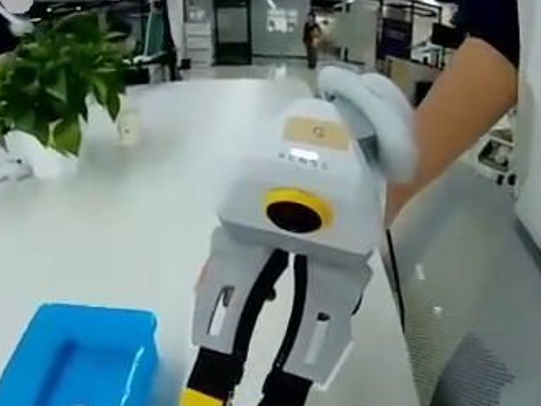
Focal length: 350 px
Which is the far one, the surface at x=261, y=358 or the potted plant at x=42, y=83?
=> The potted plant at x=42, y=83.
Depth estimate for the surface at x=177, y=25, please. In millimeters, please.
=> Approx. 5821mm.
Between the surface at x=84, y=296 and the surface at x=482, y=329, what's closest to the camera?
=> The surface at x=482, y=329.
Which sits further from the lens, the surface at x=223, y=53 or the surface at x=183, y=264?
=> The surface at x=223, y=53.
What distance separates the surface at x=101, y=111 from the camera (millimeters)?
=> Approx. 1193mm.
